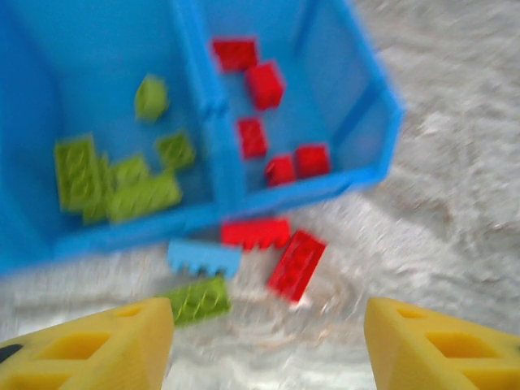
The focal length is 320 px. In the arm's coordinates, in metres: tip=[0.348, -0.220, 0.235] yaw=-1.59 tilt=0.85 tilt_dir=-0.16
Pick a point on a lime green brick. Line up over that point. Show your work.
Lime green brick: at (199, 301)
Where the gripper would land: (230, 323)
Offset right in the image ≈ -0.028 m
Offset up in the image ≈ 0.017 m
Image right, in the arm's axes = (cos(yaw), sin(yaw)) = (cos(-1.59), sin(-1.59)) = (-0.019, -1.000)
Image up, in the arm's axes = (-sin(yaw), cos(yaw)) = (1.000, -0.019)
Move = offset right × image right + offset up × image up = -0.028 × (-0.019, -1.000) + 0.017 × (1.000, -0.019) = (0.018, 0.028) m
New position = tip + move = (0.348, -0.220) + (0.018, 0.028) = (0.366, -0.192) m
Length of the move = √(0.018² + 0.028²) = 0.033 m
Lined up to begin with (within 0.02 m)? 0.033 ≥ 0.02, so no
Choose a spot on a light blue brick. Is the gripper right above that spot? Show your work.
Light blue brick: at (197, 256)
Where the gripper would land: (230, 323)
Offset right in the image ≈ -0.032 m
Offset up in the image ≈ 0.054 m
Image right, in the arm's axes = (cos(yaw), sin(yaw)) = (cos(-1.59), sin(-1.59)) = (-0.019, -1.000)
Image up, in the arm's axes = (-sin(yaw), cos(yaw)) = (1.000, -0.019)
Move = offset right × image right + offset up × image up = -0.032 × (-0.019, -1.000) + 0.054 × (1.000, -0.019) = (0.055, 0.031) m
New position = tip + move = (0.348, -0.220) + (0.055, 0.031) = (0.403, -0.189) m
Length of the move = √(0.055² + 0.031²) = 0.063 m
Lined up (within 0.02 m)? 0.063 ≥ 0.02, so no
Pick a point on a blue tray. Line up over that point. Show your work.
Blue tray: at (76, 57)
Where the gripper would land: (230, 323)
Offset right in the image ≈ -0.179 m
Offset up in the image ≈ 0.264 m
Image right, in the arm's axes = (cos(yaw), sin(yaw)) = (cos(-1.59), sin(-1.59)) = (-0.019, -1.000)
Image up, in the arm's axes = (-sin(yaw), cos(yaw)) = (1.000, -0.019)
Move = offset right × image right + offset up × image up = -0.179 × (-0.019, -1.000) + 0.264 × (1.000, -0.019) = (0.267, 0.174) m
New position = tip + move = (0.348, -0.220) + (0.267, 0.174) = (0.615, -0.046) m
Length of the move = √(0.267² + 0.174²) = 0.319 m
Lined up to begin with (within 0.02 m)? 0.319 ≥ 0.02, so no
